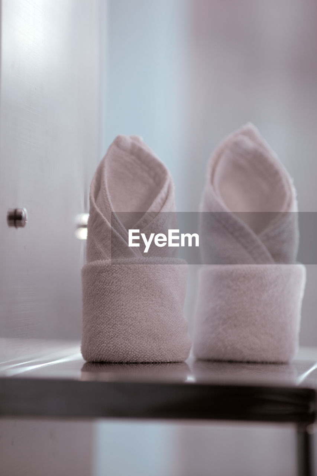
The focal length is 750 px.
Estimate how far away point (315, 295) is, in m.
0.71
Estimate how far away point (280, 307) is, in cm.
56.3
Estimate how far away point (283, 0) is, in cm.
71.6
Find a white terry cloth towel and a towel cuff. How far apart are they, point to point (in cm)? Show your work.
White terry cloth towel: pixel (248, 257), depth: about 57.0 cm
Towel cuff: pixel (249, 312), depth: about 56.1 cm
Difference across the image: about 4.1 cm
Depth difference = 57.0 - 56.1 = 0.9 cm
Distance = sqrt(difference across the image^2 + depth difference^2) = sqrt(4.1^2 + 0.9^2) = 4.2 cm
